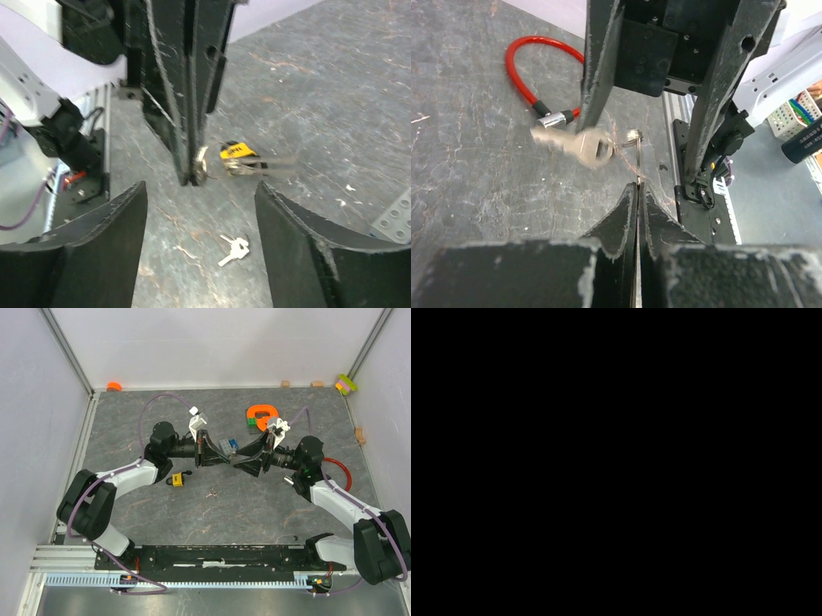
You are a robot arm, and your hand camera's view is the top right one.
Estimate depth: the surface at 699,79. Give it in mm. -> In this image, the depth of the surface at 699,79 is roughly 201 millimetres.
depth from camera for the surface at 694,184
Give it in mm. -> In this image, the depth of the surface at 694,184 is roughly 493 millimetres.
How far do you reckon the surface at 810,78 is from the surface at 429,122, in mm? -> Measured in 3D, the distance from the surface at 810,78 to the surface at 429,122 is 515 millimetres.
